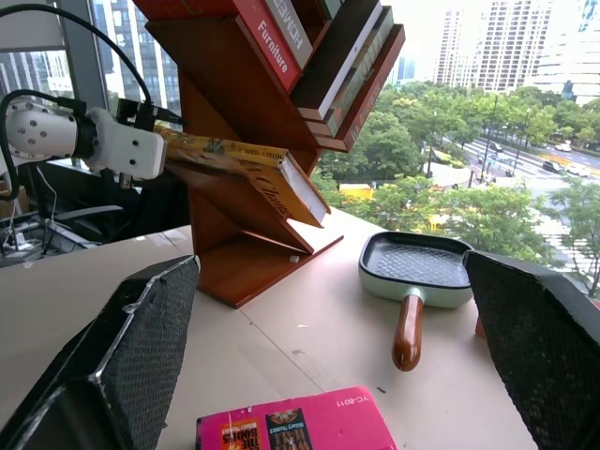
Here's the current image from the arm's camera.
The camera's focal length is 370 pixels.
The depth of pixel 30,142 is 33.3 centimetres.
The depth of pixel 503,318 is 8.2 centimetres.
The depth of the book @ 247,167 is 40.7 centimetres.
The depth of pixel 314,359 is 40.6 centimetres.
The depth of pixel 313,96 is 46.6 centimetres.
